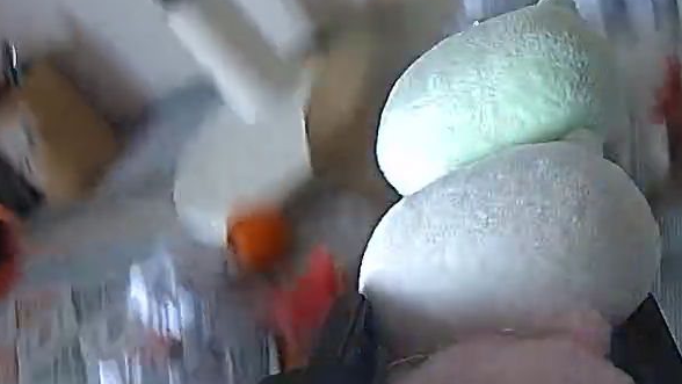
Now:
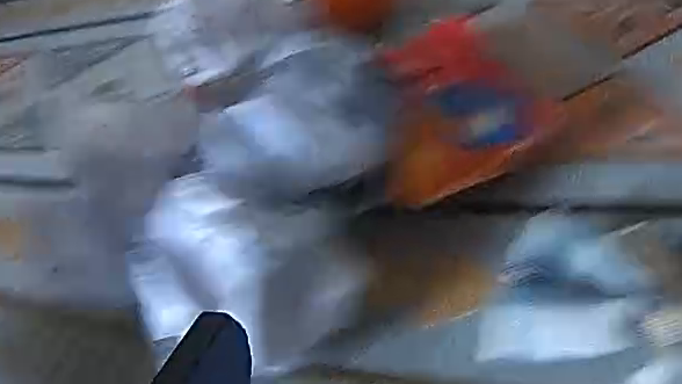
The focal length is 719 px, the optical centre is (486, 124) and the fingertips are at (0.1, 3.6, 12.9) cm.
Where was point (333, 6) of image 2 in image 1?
[242, 253]
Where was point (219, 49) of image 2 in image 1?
[164, 309]
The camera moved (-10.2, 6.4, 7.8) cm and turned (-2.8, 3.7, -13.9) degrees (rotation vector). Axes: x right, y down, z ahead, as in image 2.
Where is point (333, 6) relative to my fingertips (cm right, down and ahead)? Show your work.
Match in image 1: (242, 253)
Lens distortion: too large to triangulate
Estimated depth ≈ 28.2 cm
Right of the camera ≈ -6.2 cm
Down from the camera ≈ -4.7 cm
From the fingertips = (right, down, depth) − fingertips = (-6.2, -4.7, 28.2) − (0.1, 3.6, 12.9) = (-6.3, -8.3, 15.3) cm
Between the fingers? no
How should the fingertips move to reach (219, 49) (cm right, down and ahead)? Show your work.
Match in image 1: (164, 309)
Lens distortion: too large to triangulate
Estimated depth ≈ 25.1 cm
Right of the camera ≈ -9.8 cm
Down from the camera ≈ -2.8 cm
From the fingertips = (right, down, depth) − fingertips = (-9.8, -2.8, 25.1) − (0.1, 3.6, 12.9) = (-9.9, -6.4, 12.2) cm
Between the fingers? no
